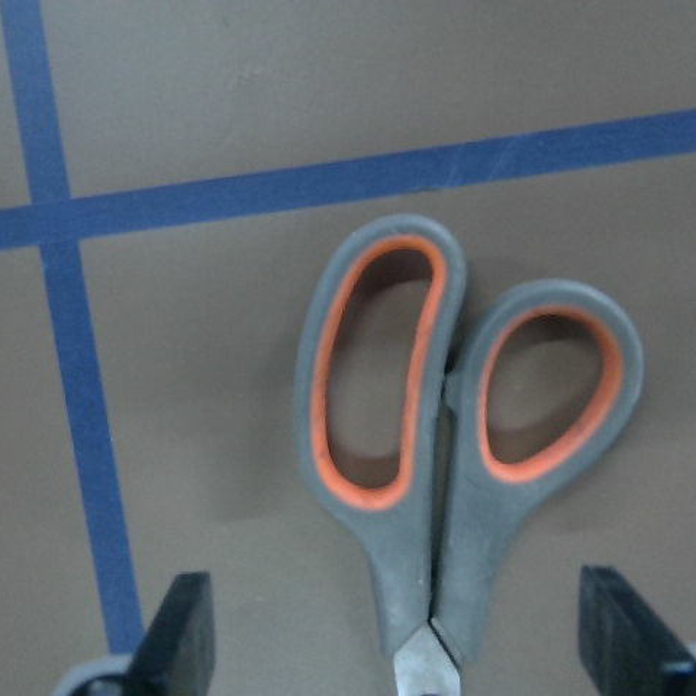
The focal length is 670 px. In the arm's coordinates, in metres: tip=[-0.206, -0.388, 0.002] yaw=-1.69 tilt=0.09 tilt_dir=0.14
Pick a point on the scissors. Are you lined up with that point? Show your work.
Scissors: at (431, 601)
Going straight down, the gripper lands at: (392, 591)
Offset right in the picture ≈ 0.010 m
Offset up in the picture ≈ -0.004 m
Picture right, in the arm's axes = (cos(yaw), sin(yaw)) = (cos(-1.69), sin(-1.69)) = (-0.119, -0.993)
Picture up, in the arm's axes = (-sin(yaw), cos(yaw)) = (0.993, -0.119)
Move = offset right × picture right + offset up × picture up = 0.010 × (-0.119, -0.993) + (-0.004) × (0.993, -0.119) = (-0.005, -0.009) m
New position = tip + move = (-0.206, -0.388) + (-0.005, -0.009) = (-0.211, -0.397) m
Distance to move = √((-0.005)² + (-0.009)²) = 0.010 m
Lined up (within 0.02 m)? 0.010 < 0.02, so yes
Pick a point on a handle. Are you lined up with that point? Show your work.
Handle: at (389, 515)
Going straight down, the gripper lands at: (392, 591)
Offset right in the picture ≈ 0.000 m
Offset up in the picture ≈ 0.019 m
Picture right, in the arm's axes = (cos(yaw), sin(yaw)) = (cos(-1.69), sin(-1.69)) = (-0.119, -0.993)
Picture up, in the arm's axes = (-sin(yaw), cos(yaw)) = (0.993, -0.119)
Move = offset right × picture right + offset up × picture up = 0.000 × (-0.119, -0.993) + 0.019 × (0.993, -0.119) = (0.019, -0.002) m
New position = tip + move = (-0.206, -0.388) + (0.019, -0.002) = (-0.187, -0.390) m
Distance to move = √(0.019² + (-0.002)²) = 0.019 m
Lined up (within 0.02 m)? 0.019 < 0.02, so yes
